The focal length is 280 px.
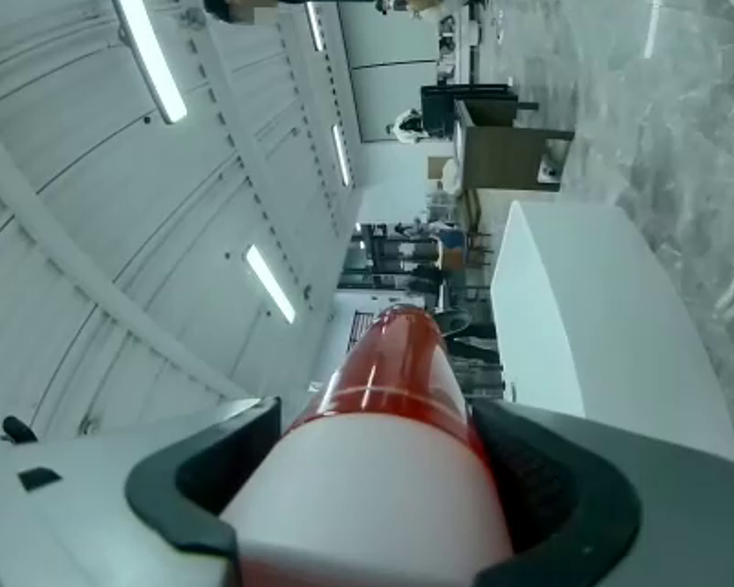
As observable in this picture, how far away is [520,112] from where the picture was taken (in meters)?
2.23

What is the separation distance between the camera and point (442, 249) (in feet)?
14.73

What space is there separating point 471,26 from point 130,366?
20.042 feet

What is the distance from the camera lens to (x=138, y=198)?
1.53 meters

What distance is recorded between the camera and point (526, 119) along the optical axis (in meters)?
2.13

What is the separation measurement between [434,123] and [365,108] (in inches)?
104.61

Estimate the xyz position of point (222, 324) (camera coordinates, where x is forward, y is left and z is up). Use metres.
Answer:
(2.504, 1.387, -0.316)

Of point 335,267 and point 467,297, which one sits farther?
point 335,267

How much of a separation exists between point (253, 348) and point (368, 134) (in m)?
4.40

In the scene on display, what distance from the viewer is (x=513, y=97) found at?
2202 mm

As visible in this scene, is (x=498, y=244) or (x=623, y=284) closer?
(x=623, y=284)

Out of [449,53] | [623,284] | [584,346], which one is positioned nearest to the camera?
[584,346]

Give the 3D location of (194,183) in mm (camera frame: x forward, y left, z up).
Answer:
(2007, 1456, 899)

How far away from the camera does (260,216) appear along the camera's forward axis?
3.00 m

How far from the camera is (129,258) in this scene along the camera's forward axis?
1526 millimetres

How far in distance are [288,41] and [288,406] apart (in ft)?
16.51

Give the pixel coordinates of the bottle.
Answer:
[376,529]

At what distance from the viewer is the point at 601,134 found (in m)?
1.08
